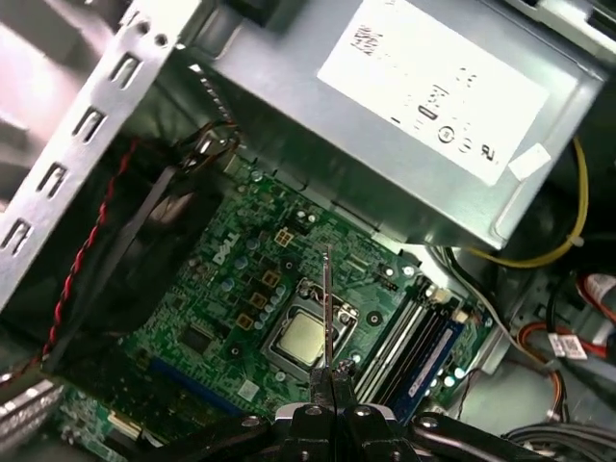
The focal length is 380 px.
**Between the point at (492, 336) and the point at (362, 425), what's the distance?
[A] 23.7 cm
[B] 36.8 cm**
[A]

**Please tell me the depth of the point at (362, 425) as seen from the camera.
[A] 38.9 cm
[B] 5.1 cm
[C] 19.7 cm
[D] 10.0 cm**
[D]

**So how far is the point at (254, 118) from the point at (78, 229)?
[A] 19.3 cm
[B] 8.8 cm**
[B]

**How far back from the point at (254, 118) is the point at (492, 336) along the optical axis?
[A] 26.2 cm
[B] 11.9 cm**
[B]

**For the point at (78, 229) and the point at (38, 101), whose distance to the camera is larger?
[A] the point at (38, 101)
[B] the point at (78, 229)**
[A]

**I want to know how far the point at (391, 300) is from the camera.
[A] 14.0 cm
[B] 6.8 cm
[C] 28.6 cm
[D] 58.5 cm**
[C]

